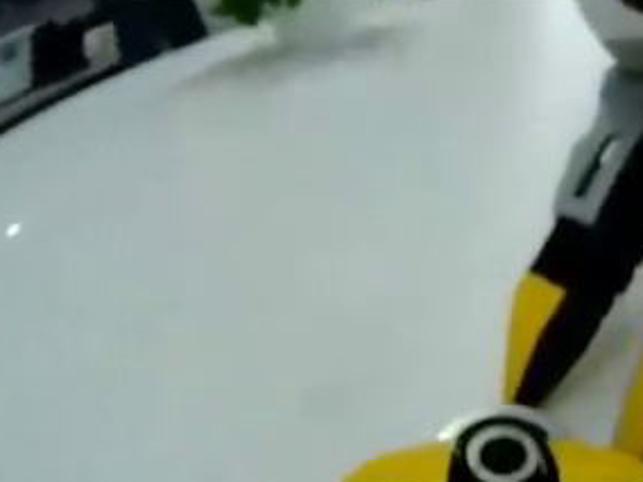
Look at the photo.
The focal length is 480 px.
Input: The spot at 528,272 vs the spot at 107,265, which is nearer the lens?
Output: The spot at 528,272 is nearer.
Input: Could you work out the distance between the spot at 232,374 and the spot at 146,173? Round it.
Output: approx 0.28 m
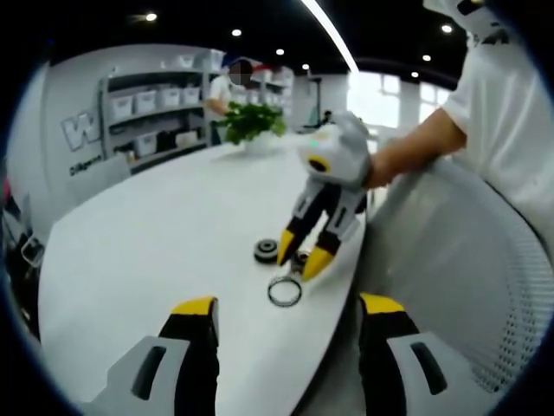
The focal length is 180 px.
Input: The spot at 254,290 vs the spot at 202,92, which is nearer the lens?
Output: The spot at 254,290 is nearer.
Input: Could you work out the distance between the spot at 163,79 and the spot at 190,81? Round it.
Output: approx 0.51 m
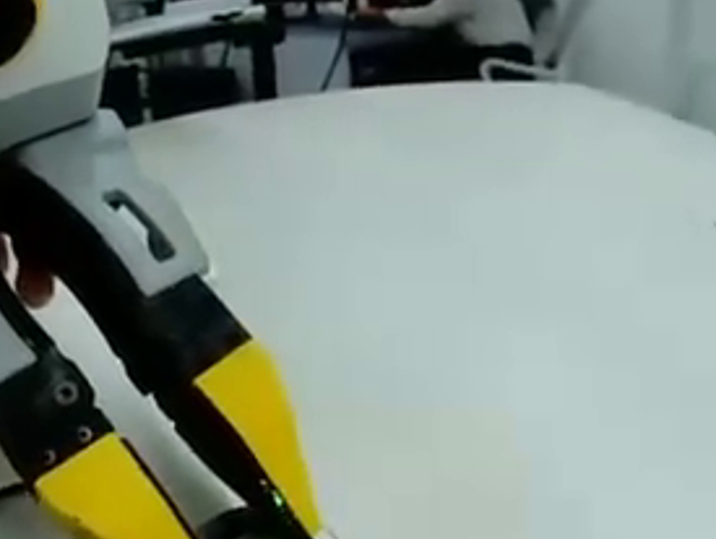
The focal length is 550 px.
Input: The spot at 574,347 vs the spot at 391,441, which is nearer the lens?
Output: The spot at 391,441 is nearer.
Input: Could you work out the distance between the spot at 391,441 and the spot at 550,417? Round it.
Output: approx 0.06 m
